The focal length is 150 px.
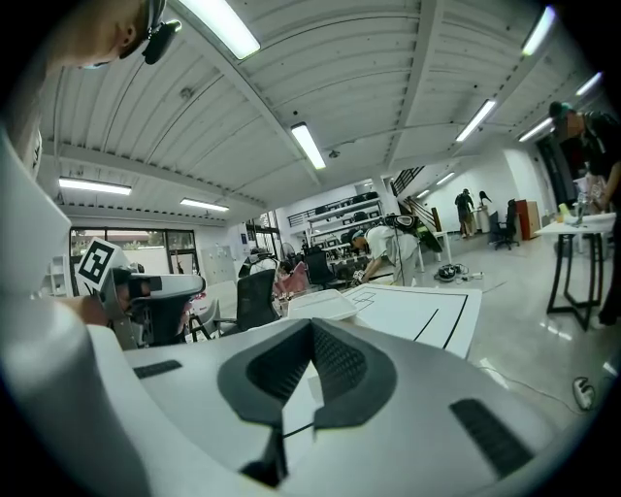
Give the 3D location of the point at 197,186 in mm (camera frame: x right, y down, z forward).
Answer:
(-2165, -1142, 2309)

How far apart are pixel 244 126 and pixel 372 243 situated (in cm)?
219.9

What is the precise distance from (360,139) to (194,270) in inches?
218.06

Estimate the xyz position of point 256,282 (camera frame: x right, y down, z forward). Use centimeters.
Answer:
(-44.5, 31.0, 116.9)

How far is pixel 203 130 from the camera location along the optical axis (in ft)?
4.464

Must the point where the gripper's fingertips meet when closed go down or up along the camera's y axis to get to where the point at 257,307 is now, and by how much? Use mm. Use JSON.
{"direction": "down", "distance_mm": 496}

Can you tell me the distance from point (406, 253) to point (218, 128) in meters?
2.695

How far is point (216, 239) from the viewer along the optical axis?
464.2 centimetres

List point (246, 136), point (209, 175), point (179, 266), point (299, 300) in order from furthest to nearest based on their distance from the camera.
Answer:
point (179, 266) > point (209, 175) > point (246, 136) > point (299, 300)

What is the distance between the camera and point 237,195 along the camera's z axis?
334.1 cm

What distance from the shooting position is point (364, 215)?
3230 mm

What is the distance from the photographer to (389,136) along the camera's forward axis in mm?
2281

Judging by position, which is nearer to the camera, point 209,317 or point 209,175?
point 209,317

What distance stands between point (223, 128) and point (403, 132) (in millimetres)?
2862

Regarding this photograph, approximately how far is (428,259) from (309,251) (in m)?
3.171

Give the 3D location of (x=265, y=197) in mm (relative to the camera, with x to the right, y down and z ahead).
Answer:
(-1279, -1398, 4014)

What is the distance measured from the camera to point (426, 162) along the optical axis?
2.885 m

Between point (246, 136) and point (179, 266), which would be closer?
point (246, 136)

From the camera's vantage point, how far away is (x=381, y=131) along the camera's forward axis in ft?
7.007

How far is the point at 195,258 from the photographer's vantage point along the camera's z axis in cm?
402.4

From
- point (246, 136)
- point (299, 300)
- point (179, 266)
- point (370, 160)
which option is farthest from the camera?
point (370, 160)

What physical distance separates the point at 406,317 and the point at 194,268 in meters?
5.404

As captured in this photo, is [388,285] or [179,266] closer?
[388,285]

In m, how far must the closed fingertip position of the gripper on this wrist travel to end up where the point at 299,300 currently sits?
0.483

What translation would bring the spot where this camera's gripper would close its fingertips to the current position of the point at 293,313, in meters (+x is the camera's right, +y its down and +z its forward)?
(-0.046, 0.166, 0.346)

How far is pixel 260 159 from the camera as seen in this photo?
7.781 ft

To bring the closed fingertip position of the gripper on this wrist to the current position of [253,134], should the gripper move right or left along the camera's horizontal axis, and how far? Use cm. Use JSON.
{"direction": "left", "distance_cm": 80.4}
